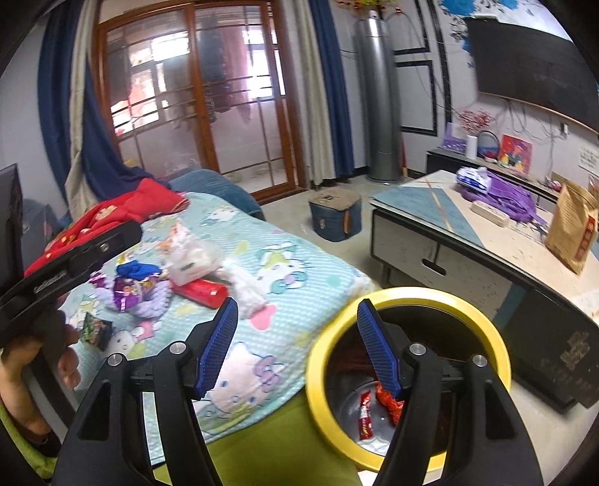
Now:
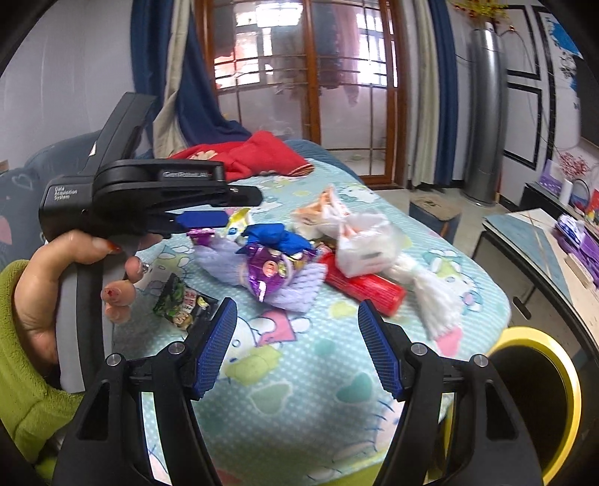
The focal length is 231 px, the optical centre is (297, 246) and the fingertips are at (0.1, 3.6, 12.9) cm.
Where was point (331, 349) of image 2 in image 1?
[172, 336]
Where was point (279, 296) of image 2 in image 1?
[138, 309]
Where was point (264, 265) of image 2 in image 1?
[123, 290]
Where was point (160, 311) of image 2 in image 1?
[83, 339]
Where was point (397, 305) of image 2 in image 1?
[218, 297]
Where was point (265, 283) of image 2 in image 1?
[124, 301]
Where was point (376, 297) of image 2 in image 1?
[200, 295]
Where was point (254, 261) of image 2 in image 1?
[116, 288]
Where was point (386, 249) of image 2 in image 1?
[198, 259]
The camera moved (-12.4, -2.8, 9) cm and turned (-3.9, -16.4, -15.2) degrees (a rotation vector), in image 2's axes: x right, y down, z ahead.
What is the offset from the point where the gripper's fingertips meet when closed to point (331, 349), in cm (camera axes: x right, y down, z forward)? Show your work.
Same point in image 1: (172, 336)
Lens distortion: too large to triangulate
Depth ≈ 17.5 cm
Right of the camera ≈ 2.8 cm
Down from the camera ≈ 8.5 cm
From the fingertips = (right, down, depth) − fingertips = (2.8, 8.5, 17.5) − (0.1, 3.6, 12.9) = (2.7, 4.9, 4.6) cm
Between the fingers? no
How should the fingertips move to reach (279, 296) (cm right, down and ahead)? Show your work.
Same point in image 1: (138, 309)
Lens distortion: too large to triangulate
Depth ≈ 20.0 cm
Right of the camera = (x − centre x) × depth / focal length = (279 − 297) × 20.0 / 231 = -1.6 cm
Down from the camera = (y − centre y) × depth / focal length = (296 − 246) × 20.0 / 231 = 4.3 cm
From the fingertips = (right, down, depth) − fingertips = (-1.6, 4.3, 20.0) − (0.1, 3.6, 12.9) = (-1.7, 0.7, 7.1) cm
Between the fingers? no
